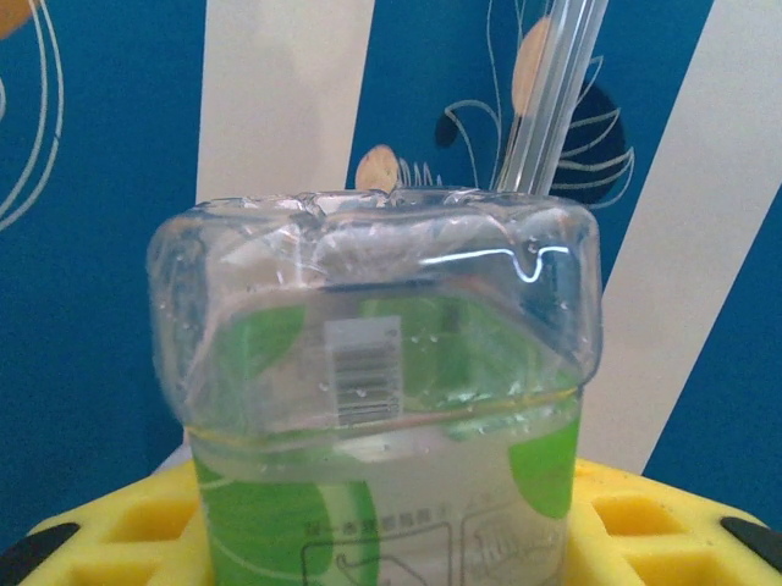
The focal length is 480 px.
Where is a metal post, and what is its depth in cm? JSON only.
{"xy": [557, 98], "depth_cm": 52.6}
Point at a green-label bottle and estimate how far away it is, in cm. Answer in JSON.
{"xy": [379, 402], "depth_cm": 6.0}
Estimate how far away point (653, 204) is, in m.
0.50
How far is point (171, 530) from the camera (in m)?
0.07
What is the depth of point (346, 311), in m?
0.06
